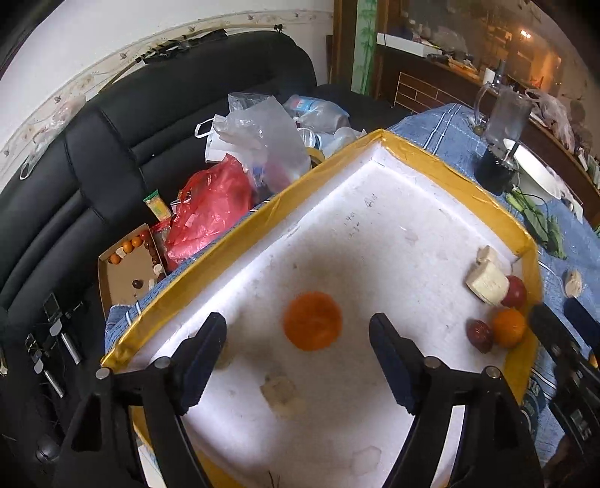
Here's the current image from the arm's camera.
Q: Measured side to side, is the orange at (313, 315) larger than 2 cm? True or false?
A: True
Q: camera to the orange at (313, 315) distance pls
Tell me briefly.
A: Approximately 14.9 cm.
